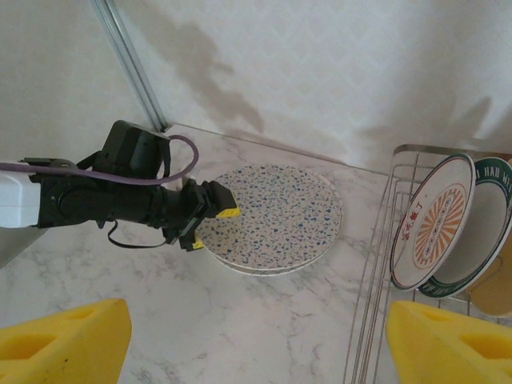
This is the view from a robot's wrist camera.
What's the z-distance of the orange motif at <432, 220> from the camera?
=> roughly 39.9 centimeters
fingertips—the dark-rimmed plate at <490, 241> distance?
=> roughly 31.0 centimeters
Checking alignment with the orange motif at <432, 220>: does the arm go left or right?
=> right
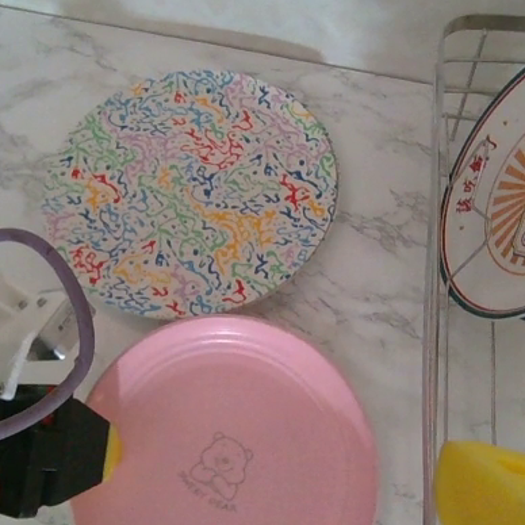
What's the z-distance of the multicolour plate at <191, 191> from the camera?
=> roughly 46.1 centimeters
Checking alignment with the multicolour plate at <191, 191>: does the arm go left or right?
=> left
